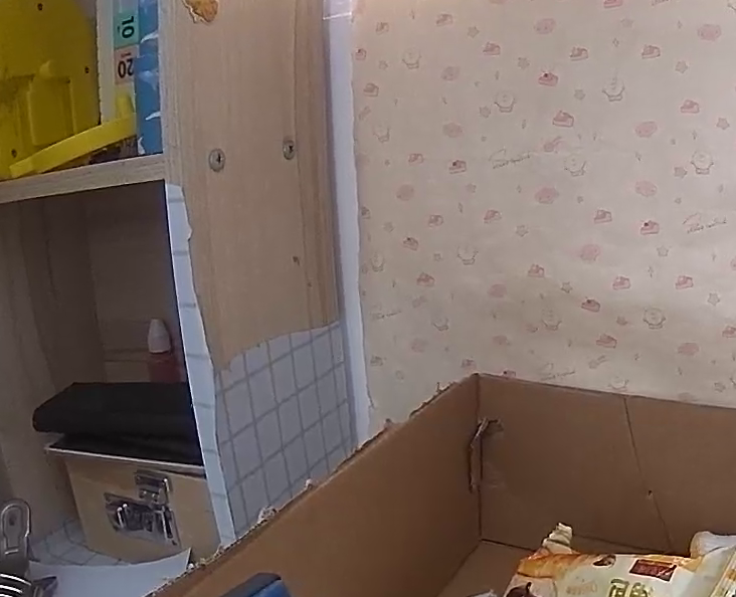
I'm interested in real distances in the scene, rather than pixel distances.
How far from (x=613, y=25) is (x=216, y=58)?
0.200 m

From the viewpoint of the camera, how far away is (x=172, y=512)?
439mm

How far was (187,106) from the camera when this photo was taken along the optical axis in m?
0.335

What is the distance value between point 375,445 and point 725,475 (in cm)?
19.5

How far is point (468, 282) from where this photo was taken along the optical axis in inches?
16.79

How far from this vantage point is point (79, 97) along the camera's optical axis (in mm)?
472

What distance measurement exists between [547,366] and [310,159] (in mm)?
182

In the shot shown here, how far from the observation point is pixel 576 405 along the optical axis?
405mm

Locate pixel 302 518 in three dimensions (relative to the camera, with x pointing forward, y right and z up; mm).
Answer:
(295, -29, -88)

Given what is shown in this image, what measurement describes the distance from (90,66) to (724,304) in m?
0.432

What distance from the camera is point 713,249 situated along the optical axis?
14.08 inches

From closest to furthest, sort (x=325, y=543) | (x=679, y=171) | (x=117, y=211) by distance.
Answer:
(x=325, y=543)
(x=679, y=171)
(x=117, y=211)

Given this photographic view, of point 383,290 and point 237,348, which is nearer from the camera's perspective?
point 237,348

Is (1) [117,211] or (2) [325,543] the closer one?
(2) [325,543]

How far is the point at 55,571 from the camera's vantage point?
466 mm

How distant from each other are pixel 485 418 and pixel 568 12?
9.41 inches

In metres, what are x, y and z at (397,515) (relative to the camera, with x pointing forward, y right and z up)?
(0.365, 0.013, -0.108)

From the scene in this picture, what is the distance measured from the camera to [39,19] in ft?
1.411

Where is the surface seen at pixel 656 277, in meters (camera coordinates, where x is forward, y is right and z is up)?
(0.373, 0.150, 0.013)

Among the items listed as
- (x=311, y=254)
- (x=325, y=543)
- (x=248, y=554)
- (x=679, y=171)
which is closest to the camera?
(x=248, y=554)

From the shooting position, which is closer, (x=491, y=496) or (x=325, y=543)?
(x=325, y=543)

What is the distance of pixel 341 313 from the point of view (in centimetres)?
47.1
